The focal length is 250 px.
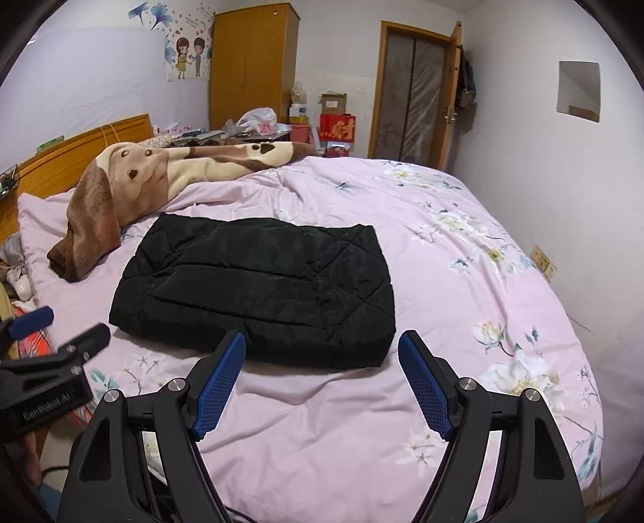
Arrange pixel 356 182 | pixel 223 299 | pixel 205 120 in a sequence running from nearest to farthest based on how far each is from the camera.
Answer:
pixel 223 299
pixel 356 182
pixel 205 120

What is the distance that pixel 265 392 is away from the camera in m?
0.302

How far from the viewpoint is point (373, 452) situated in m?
0.235

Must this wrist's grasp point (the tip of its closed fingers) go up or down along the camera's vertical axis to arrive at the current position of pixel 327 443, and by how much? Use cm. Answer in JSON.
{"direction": "down", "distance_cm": 17.3}

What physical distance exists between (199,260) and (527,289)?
68.7cm

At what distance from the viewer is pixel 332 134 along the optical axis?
2.433 m

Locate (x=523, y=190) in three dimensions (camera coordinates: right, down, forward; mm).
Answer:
(1357, -546, 1188)

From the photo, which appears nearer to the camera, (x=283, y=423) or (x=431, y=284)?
(x=283, y=423)

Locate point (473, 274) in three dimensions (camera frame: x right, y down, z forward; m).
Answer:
(0.352, 0.006, 0.499)

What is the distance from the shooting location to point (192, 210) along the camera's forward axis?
0.716 meters

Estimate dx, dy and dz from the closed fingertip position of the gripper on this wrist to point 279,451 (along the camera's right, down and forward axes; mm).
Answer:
(-52, 178, 104)

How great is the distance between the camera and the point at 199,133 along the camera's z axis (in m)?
1.502

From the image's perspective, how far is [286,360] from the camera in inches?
12.59

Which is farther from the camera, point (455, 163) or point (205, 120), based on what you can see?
point (455, 163)

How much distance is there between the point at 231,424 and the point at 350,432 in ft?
0.499

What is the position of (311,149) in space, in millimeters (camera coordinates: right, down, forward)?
(-56, -656, 1214)

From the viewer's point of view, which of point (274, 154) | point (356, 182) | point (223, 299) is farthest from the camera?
point (274, 154)

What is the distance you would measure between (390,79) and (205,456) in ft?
10.983

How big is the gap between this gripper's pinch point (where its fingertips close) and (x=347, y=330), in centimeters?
23.0

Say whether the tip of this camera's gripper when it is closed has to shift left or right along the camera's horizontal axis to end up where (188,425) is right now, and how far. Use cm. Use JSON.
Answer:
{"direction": "left", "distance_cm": 4.1}

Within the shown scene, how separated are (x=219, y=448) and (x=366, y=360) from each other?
228mm

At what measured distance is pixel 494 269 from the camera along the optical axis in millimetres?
482

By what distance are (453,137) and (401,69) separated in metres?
1.049

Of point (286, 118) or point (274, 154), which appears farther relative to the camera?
point (286, 118)

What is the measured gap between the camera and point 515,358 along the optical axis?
0.308 meters

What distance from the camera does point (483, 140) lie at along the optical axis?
1.656 meters

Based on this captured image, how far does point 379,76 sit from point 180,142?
7.230ft
